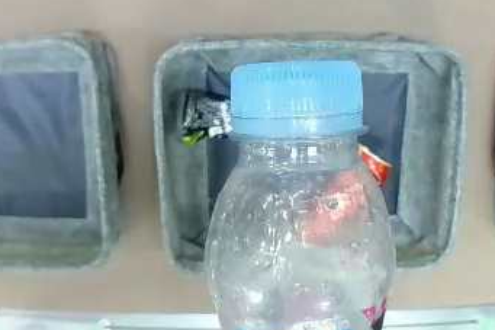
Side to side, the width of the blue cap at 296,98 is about 0.6 inches.
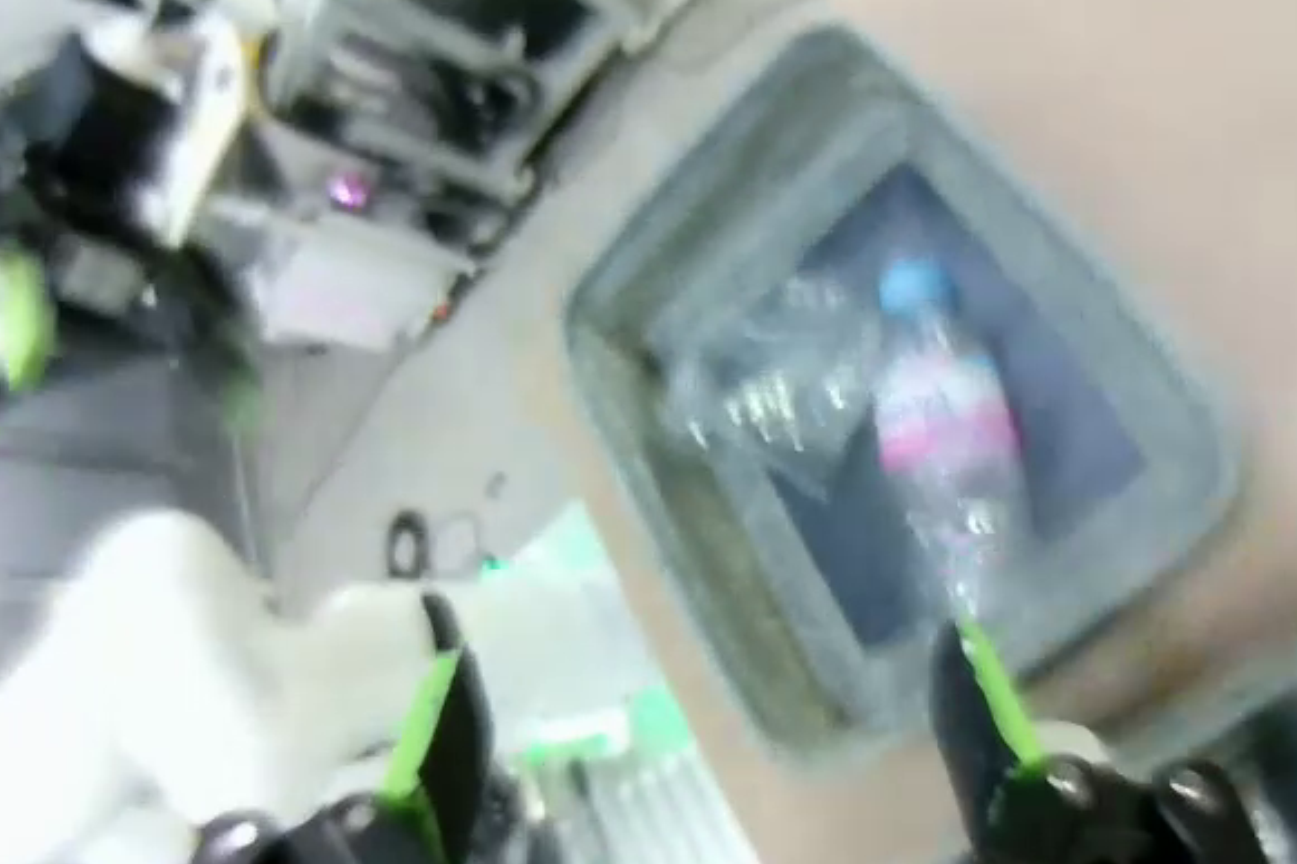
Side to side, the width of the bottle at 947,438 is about 2.3 inches.
